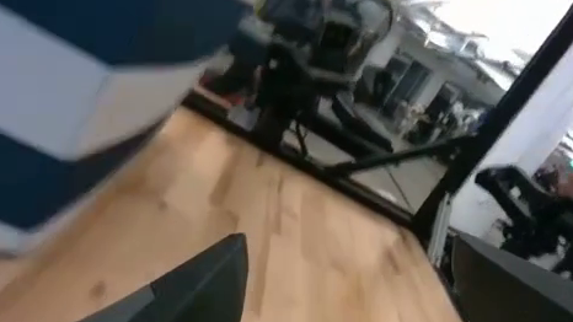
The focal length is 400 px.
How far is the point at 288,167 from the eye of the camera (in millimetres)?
614

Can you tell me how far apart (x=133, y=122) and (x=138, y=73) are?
56 mm

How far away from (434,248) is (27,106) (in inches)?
23.83

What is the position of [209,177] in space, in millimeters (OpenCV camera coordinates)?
(-87, 20, 464)

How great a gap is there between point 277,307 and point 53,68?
0.800ft

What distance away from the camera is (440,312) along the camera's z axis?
1.607 ft

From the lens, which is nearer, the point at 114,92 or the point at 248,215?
the point at 114,92

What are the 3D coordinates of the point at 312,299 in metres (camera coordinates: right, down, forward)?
(0.026, 0.135, 0.379)

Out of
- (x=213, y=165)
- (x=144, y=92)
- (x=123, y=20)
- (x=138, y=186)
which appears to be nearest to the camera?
(x=123, y=20)

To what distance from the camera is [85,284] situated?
0.27 m

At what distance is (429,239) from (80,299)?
0.58m

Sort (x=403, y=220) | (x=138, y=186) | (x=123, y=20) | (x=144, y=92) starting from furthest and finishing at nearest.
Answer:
(x=403, y=220), (x=138, y=186), (x=144, y=92), (x=123, y=20)

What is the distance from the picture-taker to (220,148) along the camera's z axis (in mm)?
545

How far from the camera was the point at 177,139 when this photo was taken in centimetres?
50.2

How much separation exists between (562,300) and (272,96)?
0.64 m

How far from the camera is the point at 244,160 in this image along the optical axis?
550 millimetres

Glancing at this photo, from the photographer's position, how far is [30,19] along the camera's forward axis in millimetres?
221

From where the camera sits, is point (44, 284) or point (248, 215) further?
point (248, 215)

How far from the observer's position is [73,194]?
0.957ft

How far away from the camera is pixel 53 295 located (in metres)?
0.25

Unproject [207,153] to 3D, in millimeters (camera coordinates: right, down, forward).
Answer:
(-99, -9, 512)

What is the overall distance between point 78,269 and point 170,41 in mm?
164

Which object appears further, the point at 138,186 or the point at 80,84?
the point at 138,186
